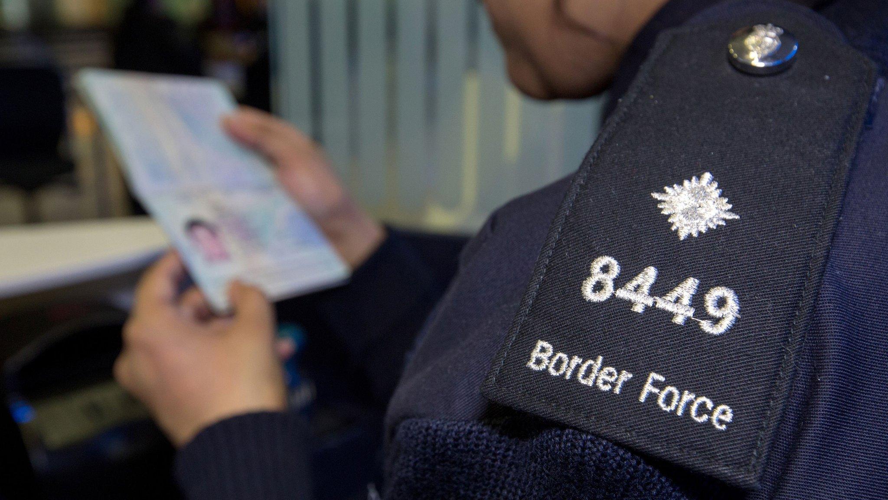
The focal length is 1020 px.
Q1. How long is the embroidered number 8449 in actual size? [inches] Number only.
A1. 1.5

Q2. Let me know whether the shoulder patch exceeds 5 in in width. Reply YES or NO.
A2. NO

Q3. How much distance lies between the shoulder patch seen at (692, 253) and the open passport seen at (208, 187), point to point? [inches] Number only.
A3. 12.6

